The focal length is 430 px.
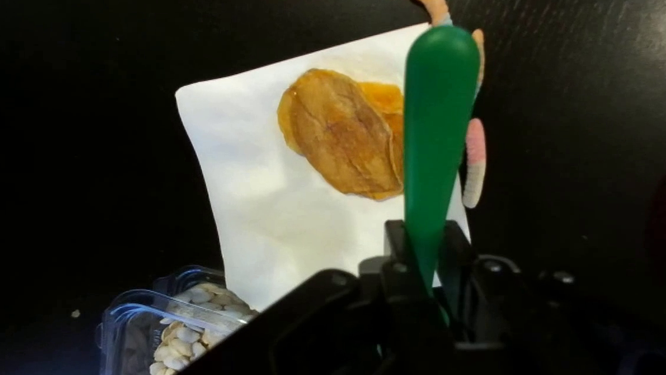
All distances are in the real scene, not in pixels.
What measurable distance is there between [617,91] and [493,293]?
0.657 feet

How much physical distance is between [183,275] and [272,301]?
7.2 cm

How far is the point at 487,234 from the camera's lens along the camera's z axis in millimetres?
278

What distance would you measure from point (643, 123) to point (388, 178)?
0.15m

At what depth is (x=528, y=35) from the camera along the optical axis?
247mm

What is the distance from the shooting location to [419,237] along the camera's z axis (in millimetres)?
155

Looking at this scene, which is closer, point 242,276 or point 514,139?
point 514,139

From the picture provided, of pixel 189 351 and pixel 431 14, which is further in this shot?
pixel 189 351

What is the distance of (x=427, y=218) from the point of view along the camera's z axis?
14.9cm

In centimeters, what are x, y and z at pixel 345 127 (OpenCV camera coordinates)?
(0.8, -3.7, 26.6)

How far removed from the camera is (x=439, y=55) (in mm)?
109

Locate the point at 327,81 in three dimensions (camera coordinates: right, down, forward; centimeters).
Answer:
(-0.3, -6.4, 26.4)

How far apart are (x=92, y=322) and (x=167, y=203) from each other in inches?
5.27

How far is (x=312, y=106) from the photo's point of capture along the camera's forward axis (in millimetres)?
270

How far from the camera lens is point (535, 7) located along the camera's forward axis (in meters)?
0.24

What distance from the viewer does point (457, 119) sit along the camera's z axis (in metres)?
0.12

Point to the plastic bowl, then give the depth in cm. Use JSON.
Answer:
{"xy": [115, 337], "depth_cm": 27.3}

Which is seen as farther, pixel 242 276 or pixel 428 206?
pixel 242 276
